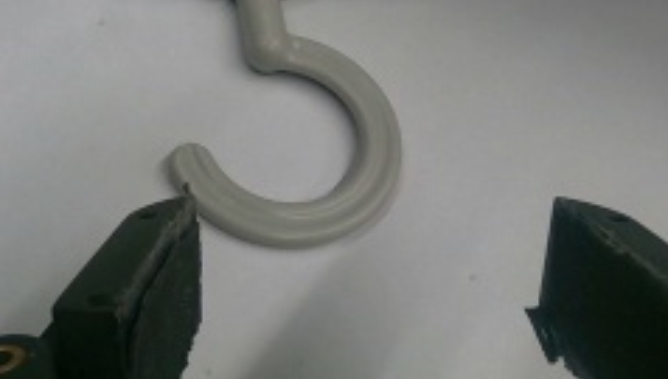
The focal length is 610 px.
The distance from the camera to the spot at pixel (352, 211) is 16.7 centimeters.
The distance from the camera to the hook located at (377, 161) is 17.7 centimeters.
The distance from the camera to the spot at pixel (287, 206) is 16.2 centimeters.
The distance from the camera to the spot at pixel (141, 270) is 7.5 centimeters.
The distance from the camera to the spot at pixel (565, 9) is 23.7 centimeters.
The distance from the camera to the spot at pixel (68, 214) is 14.7 centimeters.
